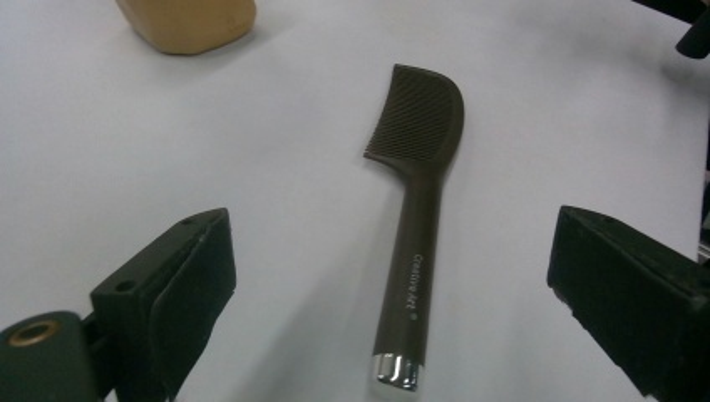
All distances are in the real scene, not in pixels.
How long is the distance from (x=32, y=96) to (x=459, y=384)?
0.255 metres

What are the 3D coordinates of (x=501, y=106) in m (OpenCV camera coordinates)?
(0.106, -0.067, 0.258)

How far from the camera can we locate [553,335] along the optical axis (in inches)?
6.32

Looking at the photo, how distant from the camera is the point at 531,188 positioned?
21.4 centimetres

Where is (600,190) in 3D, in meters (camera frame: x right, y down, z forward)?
(0.153, -0.006, 0.223)

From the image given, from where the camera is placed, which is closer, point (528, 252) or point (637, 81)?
point (528, 252)

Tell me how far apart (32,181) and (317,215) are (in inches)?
5.11

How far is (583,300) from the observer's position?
0.083 metres

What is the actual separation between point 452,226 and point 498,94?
133 millimetres

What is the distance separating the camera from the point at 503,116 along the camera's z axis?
0.251 meters

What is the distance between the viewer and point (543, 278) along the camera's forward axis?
177mm

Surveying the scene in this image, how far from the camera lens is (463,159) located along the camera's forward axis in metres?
0.219

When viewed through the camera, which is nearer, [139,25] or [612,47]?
[139,25]

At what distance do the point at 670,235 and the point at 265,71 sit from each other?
267mm

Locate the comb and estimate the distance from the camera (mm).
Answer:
[414,252], 158 mm

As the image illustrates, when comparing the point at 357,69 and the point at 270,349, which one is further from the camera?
the point at 357,69

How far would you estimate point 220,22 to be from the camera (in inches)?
8.84

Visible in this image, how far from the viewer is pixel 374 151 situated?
0.674 feet
